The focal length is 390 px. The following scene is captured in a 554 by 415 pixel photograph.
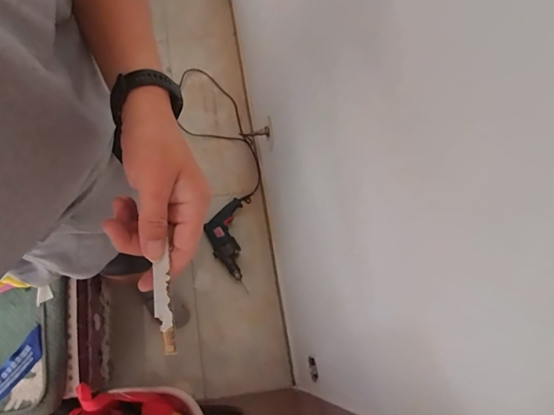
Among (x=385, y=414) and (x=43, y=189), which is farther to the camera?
(x=385, y=414)

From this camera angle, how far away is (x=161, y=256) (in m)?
0.308

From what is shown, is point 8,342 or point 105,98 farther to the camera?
point 8,342

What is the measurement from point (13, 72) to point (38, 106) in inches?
1.43

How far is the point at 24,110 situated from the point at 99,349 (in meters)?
0.954

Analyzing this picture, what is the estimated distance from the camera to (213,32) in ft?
6.319

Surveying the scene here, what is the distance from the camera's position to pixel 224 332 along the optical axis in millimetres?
1483

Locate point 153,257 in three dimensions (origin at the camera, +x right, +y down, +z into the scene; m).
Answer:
(-0.103, 0.041, 0.304)

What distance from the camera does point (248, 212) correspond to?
60.42 inches

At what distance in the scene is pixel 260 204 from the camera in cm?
152.5

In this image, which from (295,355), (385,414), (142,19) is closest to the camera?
(142,19)

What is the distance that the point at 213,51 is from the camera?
1.859m

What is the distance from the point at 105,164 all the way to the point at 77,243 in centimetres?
17.6

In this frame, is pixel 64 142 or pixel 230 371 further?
pixel 230 371

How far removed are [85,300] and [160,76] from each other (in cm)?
87.8

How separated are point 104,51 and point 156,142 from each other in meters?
0.152

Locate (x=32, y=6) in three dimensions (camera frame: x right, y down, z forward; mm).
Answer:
(-166, -136, 256)

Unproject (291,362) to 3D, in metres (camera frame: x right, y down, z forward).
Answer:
(0.045, 0.545, 1.321)

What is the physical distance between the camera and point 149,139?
298mm

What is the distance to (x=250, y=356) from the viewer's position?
1456mm

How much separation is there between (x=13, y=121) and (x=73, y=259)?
363mm

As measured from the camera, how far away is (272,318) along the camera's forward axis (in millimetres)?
1422

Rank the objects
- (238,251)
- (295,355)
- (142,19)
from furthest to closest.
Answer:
(238,251) > (295,355) > (142,19)
